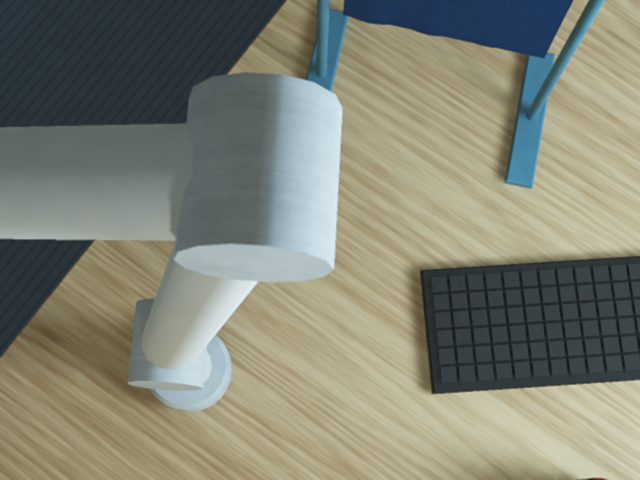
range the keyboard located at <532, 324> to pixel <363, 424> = 8.0 inches
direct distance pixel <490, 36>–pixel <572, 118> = 9.3 inches
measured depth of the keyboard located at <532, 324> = 41.4 inches
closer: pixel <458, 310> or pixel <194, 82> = pixel <458, 310>
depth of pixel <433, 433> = 40.9 inches
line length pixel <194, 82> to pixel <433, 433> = 37.6 inches
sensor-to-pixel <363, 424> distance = 41.0 inches
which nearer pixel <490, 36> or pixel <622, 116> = pixel <490, 36>
